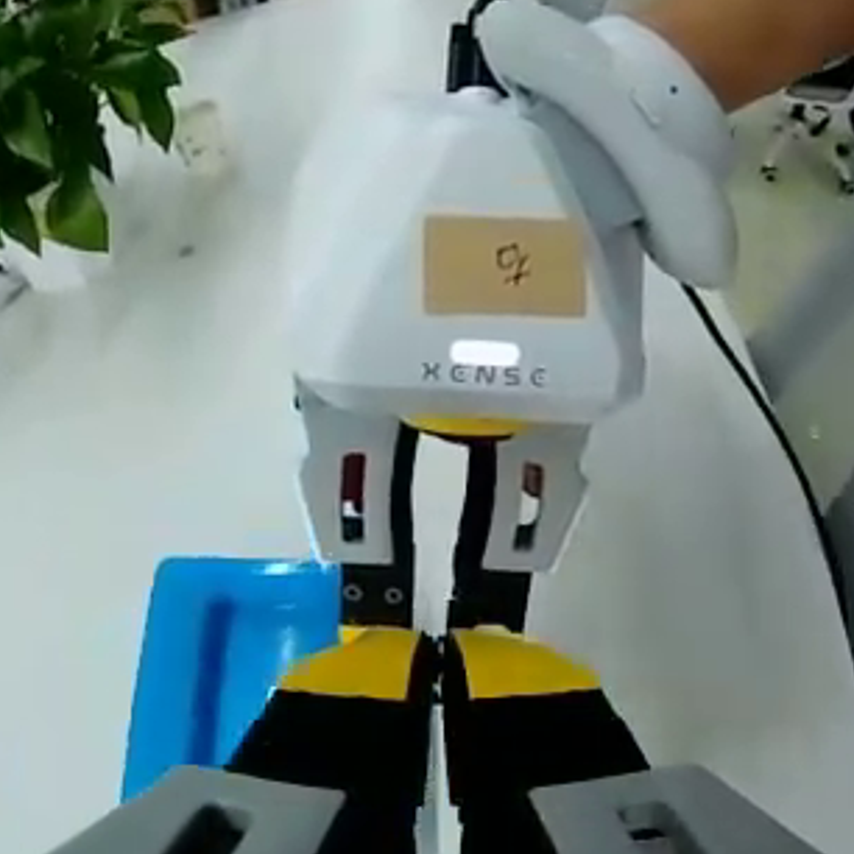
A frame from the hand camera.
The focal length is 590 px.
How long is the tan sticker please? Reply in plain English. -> At full length, the tan sticker measures close to 1.0 in.
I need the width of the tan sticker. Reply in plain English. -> Edge to edge, the tan sticker spans 0.6 in.
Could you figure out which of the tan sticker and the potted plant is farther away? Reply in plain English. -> Measured from the camera, the farther of the tan sticker and the potted plant is the potted plant.
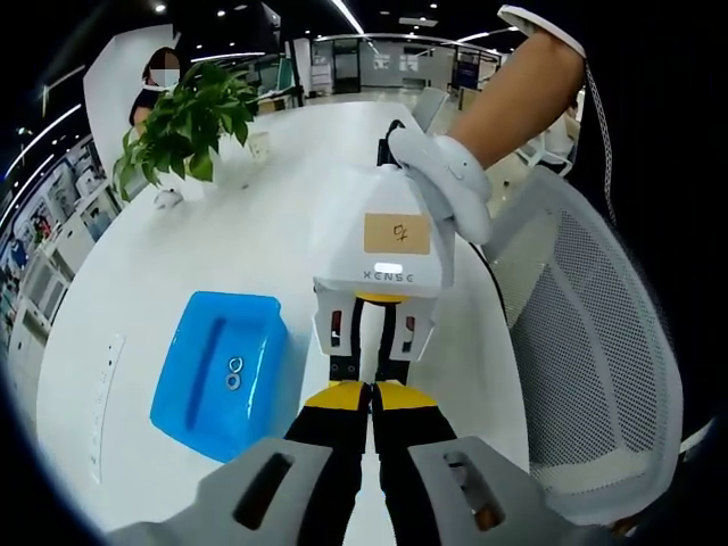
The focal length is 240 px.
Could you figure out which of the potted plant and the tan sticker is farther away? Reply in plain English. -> Measured from the camera, the farther of the potted plant and the tan sticker is the potted plant.
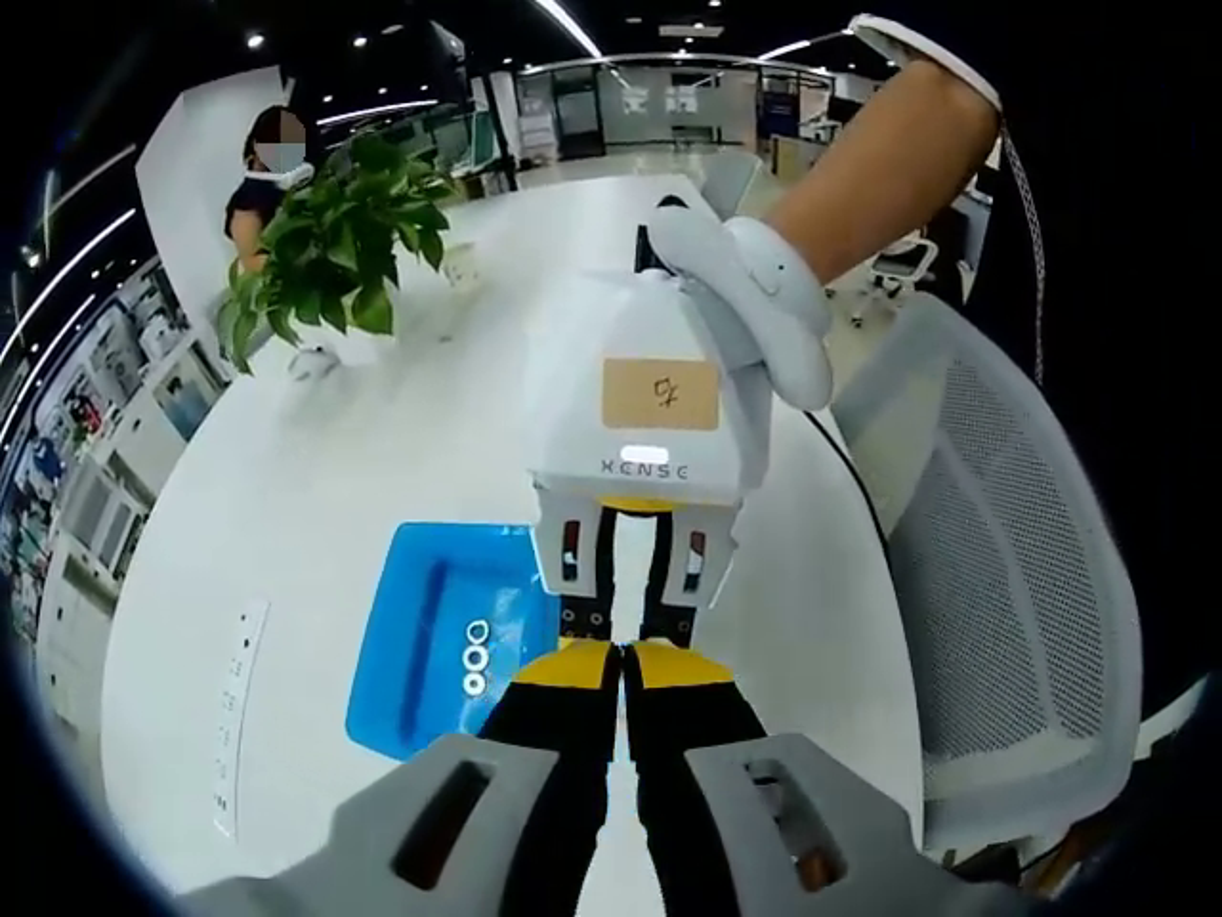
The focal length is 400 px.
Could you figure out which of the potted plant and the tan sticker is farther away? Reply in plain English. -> Measured from the camera, the farther of the potted plant and the tan sticker is the potted plant.
